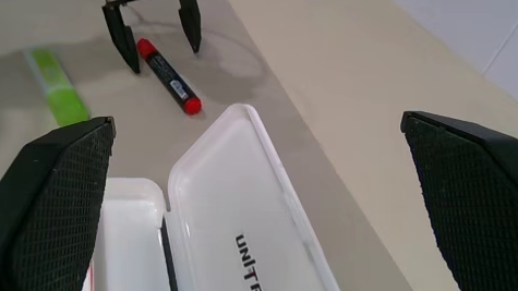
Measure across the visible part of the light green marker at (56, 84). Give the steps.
True size: about 2.4 cm
Edges: (44, 91), (68, 79)
Size in the image = sqrt((68 - 44)^2 + (91 - 79)^2) = 27 px
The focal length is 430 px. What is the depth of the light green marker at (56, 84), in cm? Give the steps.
Distance = focal length * true size / size in the image = 430 * 2.4 / 27 = 38.2 cm
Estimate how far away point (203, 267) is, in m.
0.260
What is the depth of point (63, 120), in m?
0.359
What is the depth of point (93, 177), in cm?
8.8
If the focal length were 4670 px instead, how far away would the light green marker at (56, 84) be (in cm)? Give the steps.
Distance = focal length * true size / size in the image = 4670 * 2.4 / 27 = 415.1 cm
